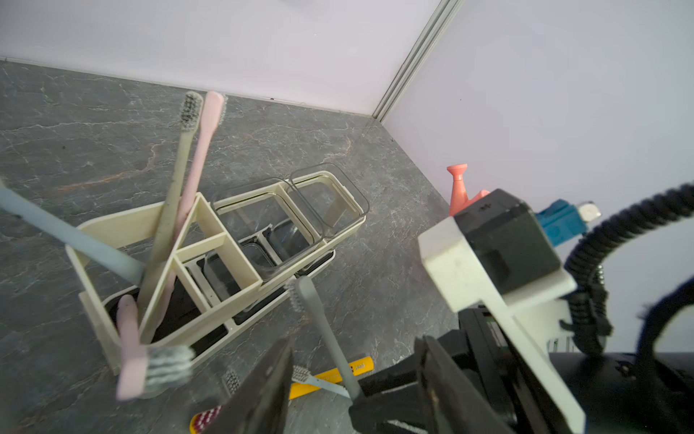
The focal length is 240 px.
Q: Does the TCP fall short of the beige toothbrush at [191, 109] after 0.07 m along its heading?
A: Yes
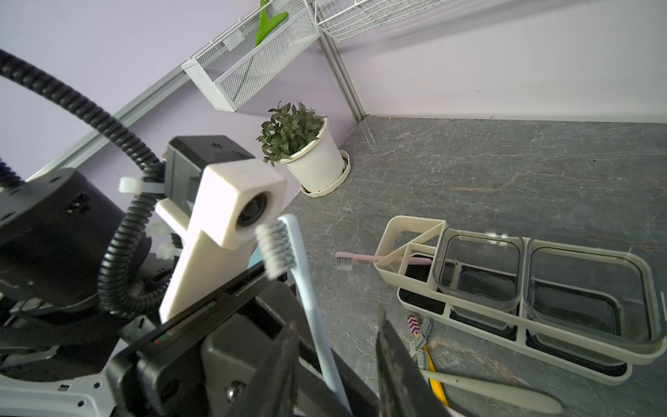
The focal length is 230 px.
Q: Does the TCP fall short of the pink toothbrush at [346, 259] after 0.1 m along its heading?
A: Yes
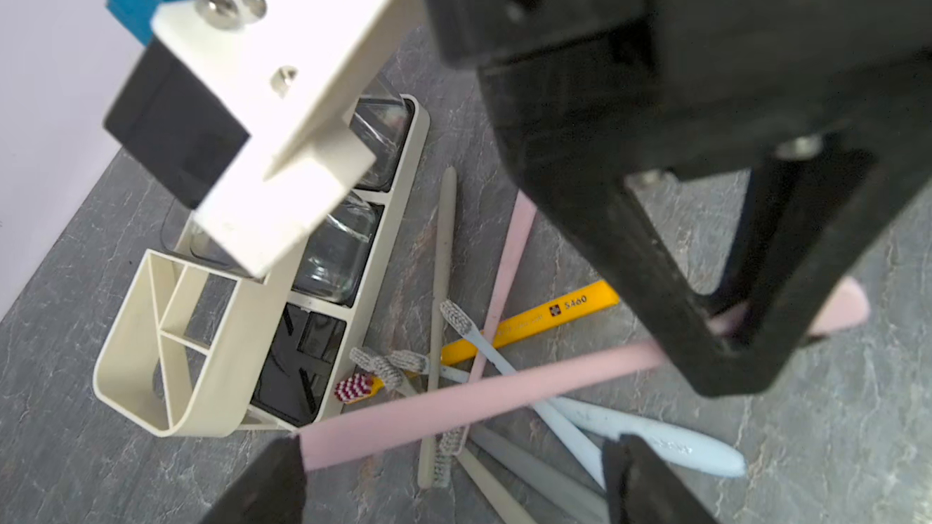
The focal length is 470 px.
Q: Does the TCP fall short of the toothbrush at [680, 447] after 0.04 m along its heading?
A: Yes
